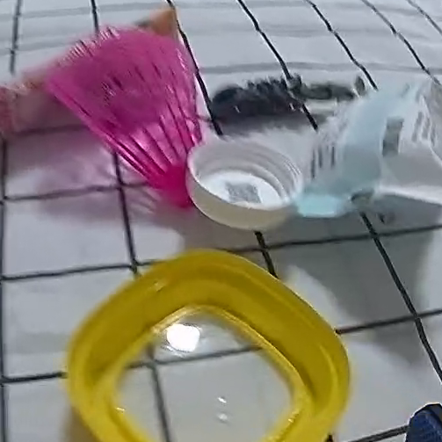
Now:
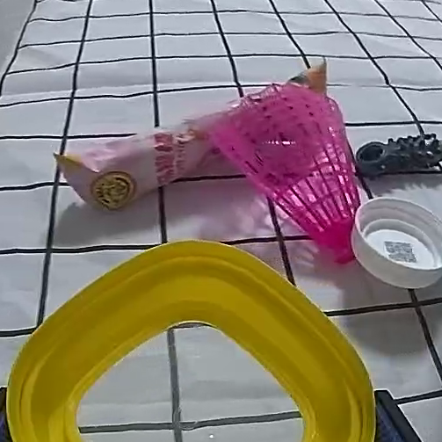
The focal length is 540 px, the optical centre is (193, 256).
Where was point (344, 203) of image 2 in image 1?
[183, 146]
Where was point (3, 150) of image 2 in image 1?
out of view
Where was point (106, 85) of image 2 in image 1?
out of view
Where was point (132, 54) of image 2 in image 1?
out of view
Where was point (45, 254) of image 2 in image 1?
out of view
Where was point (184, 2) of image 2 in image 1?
out of view
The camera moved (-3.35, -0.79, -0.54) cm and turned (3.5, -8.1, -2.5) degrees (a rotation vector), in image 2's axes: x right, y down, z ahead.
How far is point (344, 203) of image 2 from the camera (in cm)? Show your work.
In image 1: (183, 146)
Lens distortion: too large to triangulate
Depth ≈ 21.3 cm
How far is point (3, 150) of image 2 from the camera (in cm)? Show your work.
In image 1: out of view, so can't triangulate
Depth ≈ 25.8 cm
